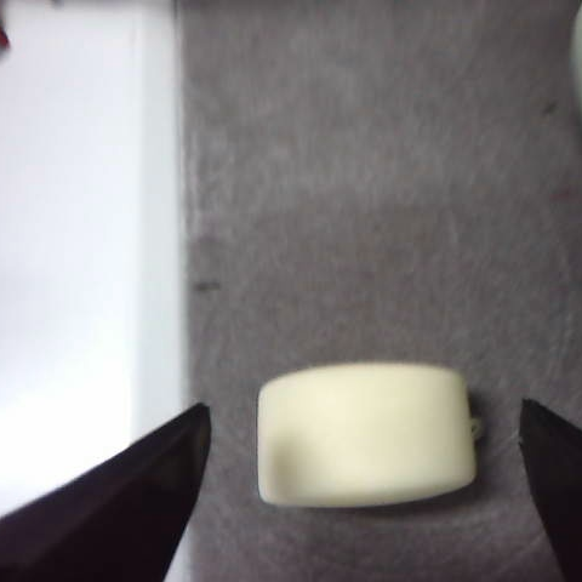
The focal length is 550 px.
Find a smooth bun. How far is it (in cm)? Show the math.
Position in the image: (365, 434)
Opposite edges: (369, 363), (369, 506)
Size in the image = 506 - 363 = 143 px
Actual size ~ 3.7 cm
Distance = focal length * actual size / size in the image = 550 * 3.7 / 143 = 14.2 cm
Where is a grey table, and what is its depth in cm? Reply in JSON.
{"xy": [392, 181], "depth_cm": 21.0}
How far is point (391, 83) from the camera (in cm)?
22.6
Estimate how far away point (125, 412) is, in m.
0.179
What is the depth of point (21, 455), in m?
0.175
